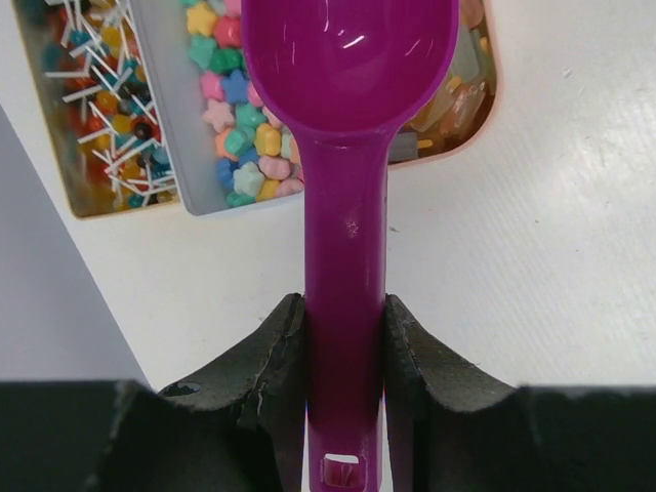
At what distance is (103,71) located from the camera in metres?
0.356

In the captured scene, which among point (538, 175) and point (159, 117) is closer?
point (538, 175)

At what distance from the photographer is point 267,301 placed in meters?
0.356

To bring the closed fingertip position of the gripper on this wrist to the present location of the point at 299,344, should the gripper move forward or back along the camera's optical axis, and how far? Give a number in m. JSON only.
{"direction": "back", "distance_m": 0.043}

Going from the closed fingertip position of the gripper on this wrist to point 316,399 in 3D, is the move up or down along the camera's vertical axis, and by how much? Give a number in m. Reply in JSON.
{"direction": "down", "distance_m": 0.023}

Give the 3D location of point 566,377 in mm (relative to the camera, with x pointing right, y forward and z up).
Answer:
(150, 269, -83)

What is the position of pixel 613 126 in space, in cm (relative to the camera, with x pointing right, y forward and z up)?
(15.6, 23.3, 6.5)

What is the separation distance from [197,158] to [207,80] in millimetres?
58

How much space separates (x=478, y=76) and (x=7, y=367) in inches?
17.50

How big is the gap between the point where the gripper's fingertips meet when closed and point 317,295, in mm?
29

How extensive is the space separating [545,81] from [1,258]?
478 millimetres

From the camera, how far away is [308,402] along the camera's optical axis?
126mm

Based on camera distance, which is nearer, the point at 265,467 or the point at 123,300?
the point at 265,467

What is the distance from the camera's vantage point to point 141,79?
34.3 cm

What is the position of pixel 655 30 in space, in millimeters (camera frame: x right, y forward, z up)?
(168, 217, 110)

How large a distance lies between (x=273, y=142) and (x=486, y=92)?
14.0cm

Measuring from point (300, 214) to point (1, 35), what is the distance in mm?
338

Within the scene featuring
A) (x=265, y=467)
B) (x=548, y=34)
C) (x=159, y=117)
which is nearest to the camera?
(x=265, y=467)

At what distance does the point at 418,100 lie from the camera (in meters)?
0.112

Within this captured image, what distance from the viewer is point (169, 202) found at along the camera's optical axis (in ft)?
1.149

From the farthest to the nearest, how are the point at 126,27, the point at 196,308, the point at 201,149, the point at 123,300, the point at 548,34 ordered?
the point at 123,300 → the point at 196,308 → the point at 126,27 → the point at 201,149 → the point at 548,34

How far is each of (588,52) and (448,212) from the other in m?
0.116

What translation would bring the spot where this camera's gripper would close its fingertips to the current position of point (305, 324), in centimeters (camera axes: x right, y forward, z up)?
(-1.2, -3.1, 0.0)

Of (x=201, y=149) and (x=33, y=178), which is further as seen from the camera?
(x=33, y=178)

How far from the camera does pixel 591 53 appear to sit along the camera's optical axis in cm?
23.1

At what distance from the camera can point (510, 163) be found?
259mm

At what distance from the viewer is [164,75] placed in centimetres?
29.5
